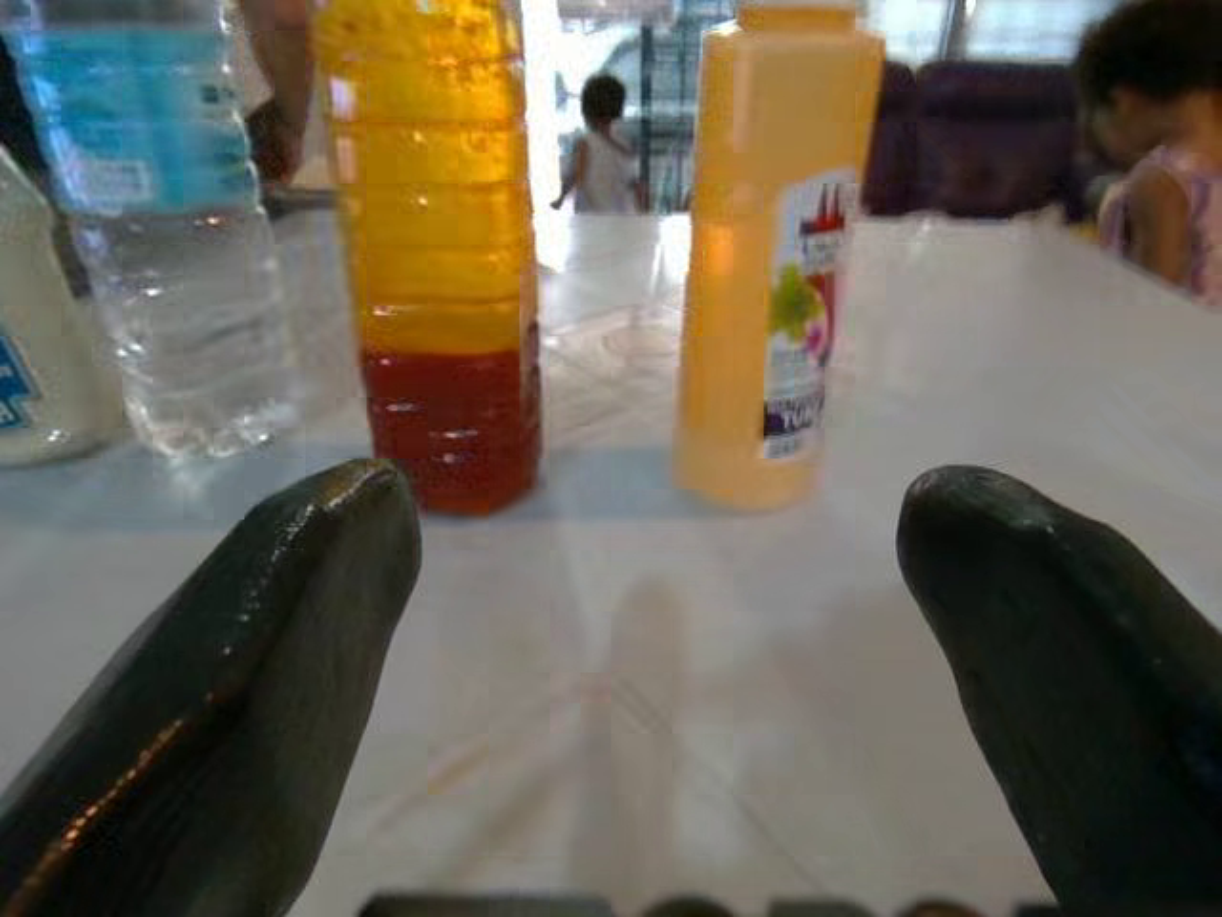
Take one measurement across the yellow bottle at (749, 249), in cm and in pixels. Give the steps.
Physical span ≈ 5.0 cm
Edges: (691, 245), (847, 258)
Span in the image = √((847 − 691)² + (258 − 245)²) = 157 px
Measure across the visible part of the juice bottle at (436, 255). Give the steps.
Physical span ≈ 5.7 cm
Edges: (348, 261), (533, 249)
Span in the image = √((533 − 348)² + (261 − 249)²) = 185 px
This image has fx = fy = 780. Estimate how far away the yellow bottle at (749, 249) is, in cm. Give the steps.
Depth = focal length × physical span ÷ span in the image = 780 × 5.0 ÷ 157 = 24.8 cm
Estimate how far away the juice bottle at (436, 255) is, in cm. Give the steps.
Depth = focal length × physical span ÷ span in the image = 780 × 5.7 ÷ 185 = 24.0 cm
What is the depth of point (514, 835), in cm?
15.6
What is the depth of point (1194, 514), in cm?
28.1
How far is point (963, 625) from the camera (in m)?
0.086
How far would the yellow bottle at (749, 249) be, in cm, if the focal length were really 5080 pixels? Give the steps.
Depth = focal length × physical span ÷ span in the image = 5080 × 5.0 ÷ 157 = 161.8 cm
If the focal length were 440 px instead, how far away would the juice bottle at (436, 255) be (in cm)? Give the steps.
Depth = focal length × physical span ÷ span in the image = 440 × 5.7 ÷ 185 = 13.6 cm
